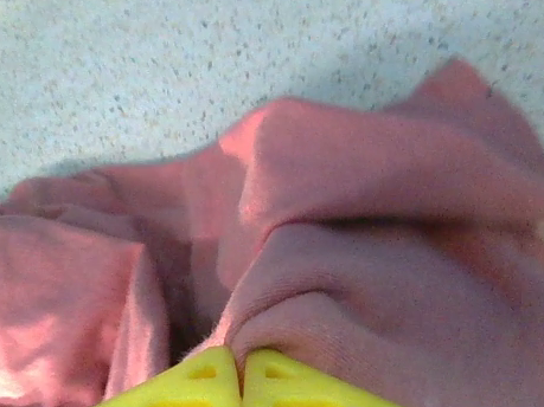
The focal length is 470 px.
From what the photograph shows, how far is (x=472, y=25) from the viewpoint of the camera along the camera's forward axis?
24.5cm

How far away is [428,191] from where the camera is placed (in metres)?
0.183

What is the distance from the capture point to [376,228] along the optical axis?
0.581ft

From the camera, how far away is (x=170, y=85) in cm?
30.0

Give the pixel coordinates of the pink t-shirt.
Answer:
[389,270]

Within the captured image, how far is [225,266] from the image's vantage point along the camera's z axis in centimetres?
23.6

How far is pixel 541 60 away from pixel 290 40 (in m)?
0.130

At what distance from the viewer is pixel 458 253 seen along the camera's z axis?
0.620 feet

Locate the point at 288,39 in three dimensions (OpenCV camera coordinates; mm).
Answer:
(10, -98, 279)

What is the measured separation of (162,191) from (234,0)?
133 millimetres

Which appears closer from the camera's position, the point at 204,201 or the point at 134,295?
the point at 134,295

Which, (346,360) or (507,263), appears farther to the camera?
(507,263)

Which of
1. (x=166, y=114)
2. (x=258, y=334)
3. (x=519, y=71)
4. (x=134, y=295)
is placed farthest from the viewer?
(x=166, y=114)

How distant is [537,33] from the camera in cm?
23.4

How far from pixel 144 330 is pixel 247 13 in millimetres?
204

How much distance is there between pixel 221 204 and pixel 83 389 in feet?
0.378

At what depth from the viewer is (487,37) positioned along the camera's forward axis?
0.241 metres

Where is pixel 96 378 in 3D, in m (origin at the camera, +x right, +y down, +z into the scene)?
(-0.085, 0.085, 0.218)
